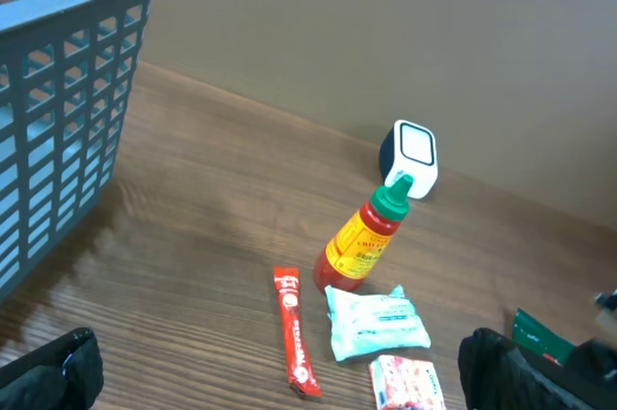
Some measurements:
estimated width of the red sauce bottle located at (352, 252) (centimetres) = 4.8
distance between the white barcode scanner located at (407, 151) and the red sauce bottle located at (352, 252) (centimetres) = 32.7
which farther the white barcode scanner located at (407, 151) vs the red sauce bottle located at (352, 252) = white barcode scanner
